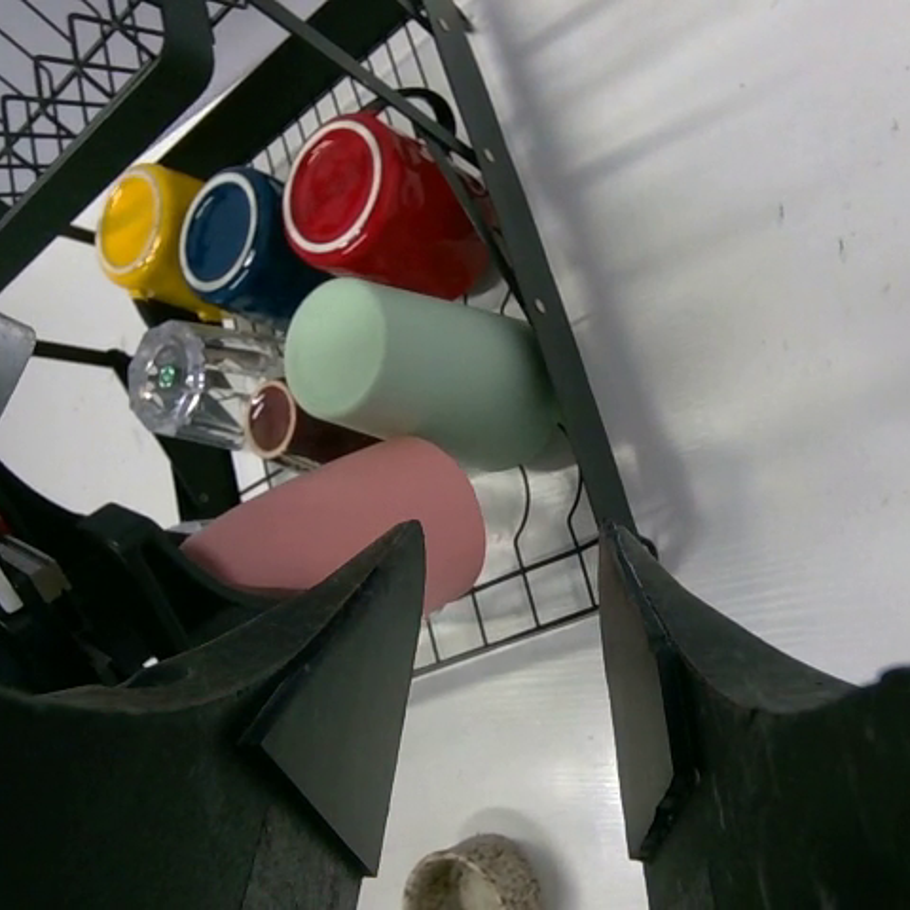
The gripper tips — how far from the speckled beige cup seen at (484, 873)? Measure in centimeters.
Close to 31.5 cm.

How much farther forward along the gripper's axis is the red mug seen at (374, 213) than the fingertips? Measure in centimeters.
Around 24.2 cm to go.

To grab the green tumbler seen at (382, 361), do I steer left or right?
Hmm, left.

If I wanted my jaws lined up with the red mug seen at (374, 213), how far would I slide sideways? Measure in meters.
0.076 m to the left, approximately.

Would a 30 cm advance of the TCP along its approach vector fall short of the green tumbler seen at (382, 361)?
nope

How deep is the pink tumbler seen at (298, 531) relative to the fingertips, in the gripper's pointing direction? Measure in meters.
The pink tumbler seen at (298, 531) is 0.062 m ahead.

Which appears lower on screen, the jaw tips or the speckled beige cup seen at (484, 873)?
The speckled beige cup seen at (484, 873) is lower in the photo.

